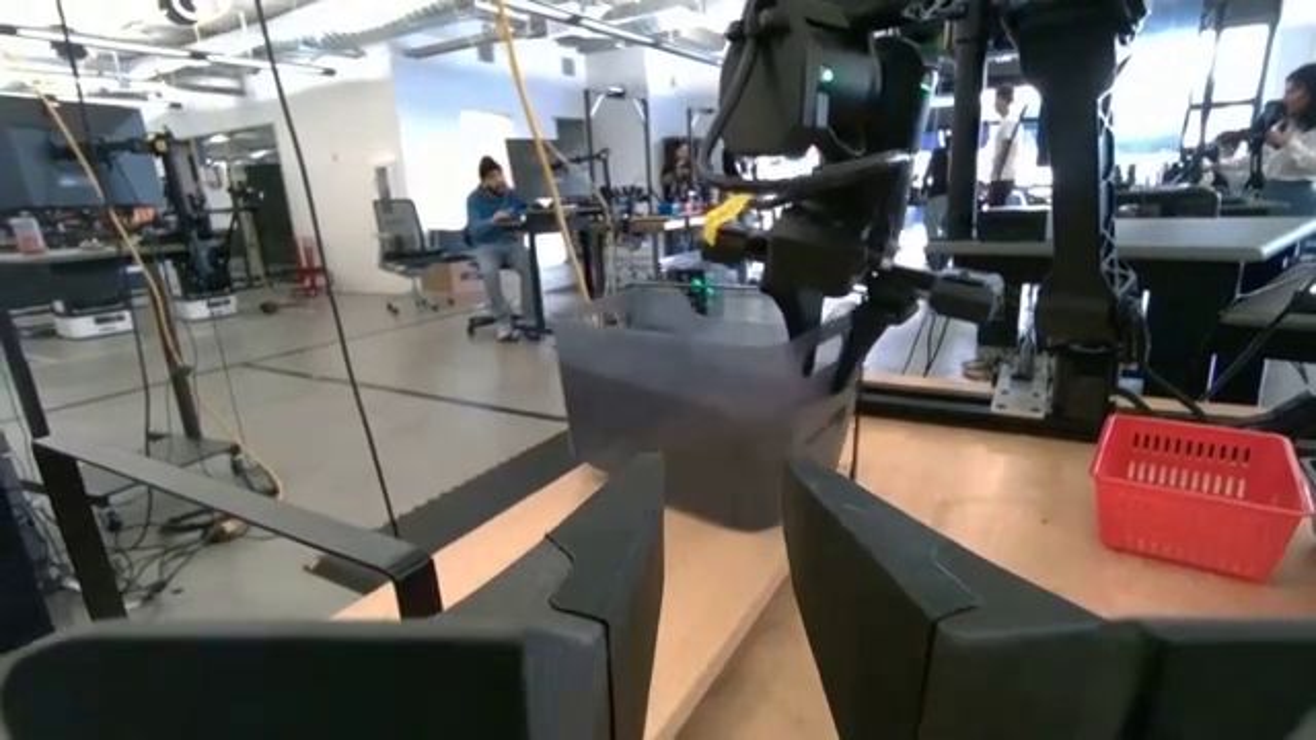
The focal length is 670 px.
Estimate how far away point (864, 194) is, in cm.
36.6
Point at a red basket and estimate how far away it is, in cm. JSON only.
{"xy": [1203, 496], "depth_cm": 41.7}
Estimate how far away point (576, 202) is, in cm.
492.3
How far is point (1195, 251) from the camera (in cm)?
88.9
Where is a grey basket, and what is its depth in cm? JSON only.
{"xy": [687, 387], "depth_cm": 40.2}
